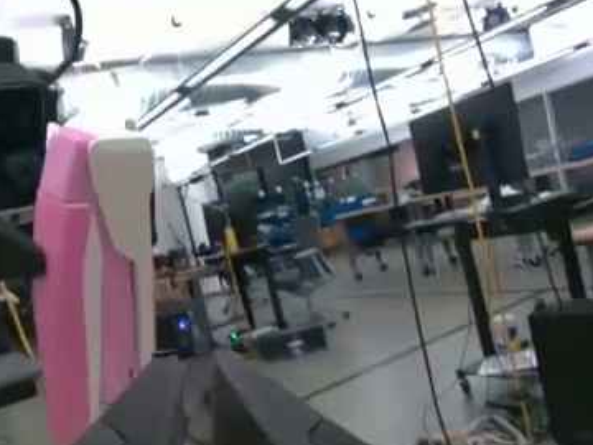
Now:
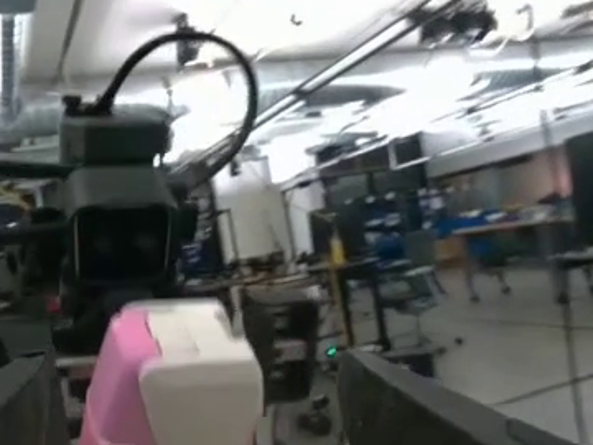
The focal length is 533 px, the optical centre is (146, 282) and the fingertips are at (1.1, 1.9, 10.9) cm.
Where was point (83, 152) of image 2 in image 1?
out of view
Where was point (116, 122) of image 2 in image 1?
out of view
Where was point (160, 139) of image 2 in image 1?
[3, 49]
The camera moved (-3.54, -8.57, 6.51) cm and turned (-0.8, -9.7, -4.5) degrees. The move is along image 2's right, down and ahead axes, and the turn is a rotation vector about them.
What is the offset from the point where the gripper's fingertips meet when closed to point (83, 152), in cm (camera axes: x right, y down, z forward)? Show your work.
In image 1: out of view, so can't triangulate
Depth by eye: about 28.4 cm
Right of the camera = (x - centre x) * depth / focal length = (83 - 146) * 28.4 / 533 = -3.4 cm
Down from the camera = (y - centre y) * depth / focal length = (152 - 282) * 28.4 / 533 = -6.9 cm
From the fingertips = (right, down, depth) - fingertips = (-3.4, -6.9, 28.4) - (1.1, 1.9, 10.9) = (-4.5, -8.8, 17.5) cm
Is that point where the fingertips would close? no
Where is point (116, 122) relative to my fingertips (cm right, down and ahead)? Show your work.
In image 1: out of view, so can't triangulate
Depth by eye: about 28.6 cm
Right of the camera = (x - centre x) * depth / focal length = (116 - 146) * 28.6 / 533 = -1.6 cm
Down from the camera = (y - centre y) * depth / focal length = (122 - 282) * 28.6 / 533 = -8.6 cm
From the fingertips = (right, down, depth) - fingertips = (-1.6, -8.6, 28.6) - (1.1, 1.9, 10.9) = (-2.7, -10.5, 17.7) cm
Is that point where the fingertips would close? no
